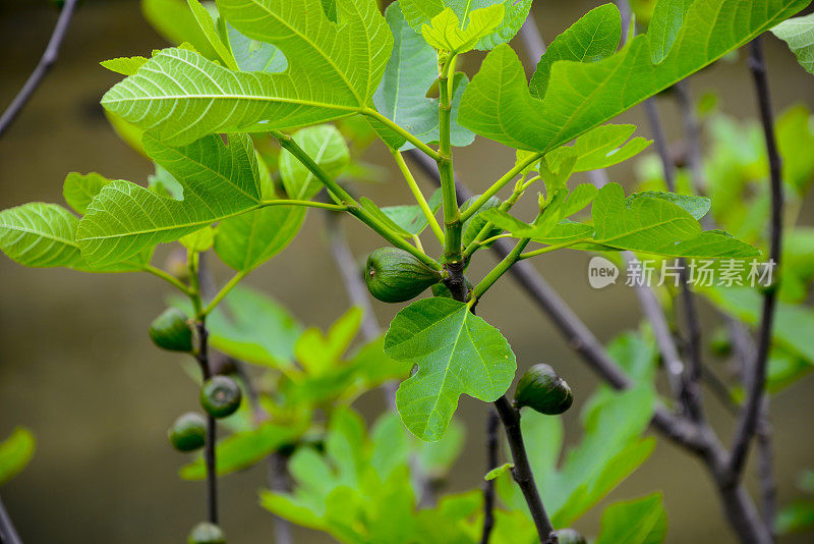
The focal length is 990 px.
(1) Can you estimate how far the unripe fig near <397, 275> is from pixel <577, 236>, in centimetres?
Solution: approximately 6.6 centimetres
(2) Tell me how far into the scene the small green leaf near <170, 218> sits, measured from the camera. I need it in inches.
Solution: approximately 14.1 inches
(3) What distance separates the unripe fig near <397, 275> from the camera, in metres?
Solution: approximately 0.360 metres
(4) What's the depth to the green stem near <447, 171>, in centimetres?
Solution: approximately 35.8 centimetres
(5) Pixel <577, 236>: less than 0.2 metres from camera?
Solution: no
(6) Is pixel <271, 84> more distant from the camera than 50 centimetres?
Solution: no
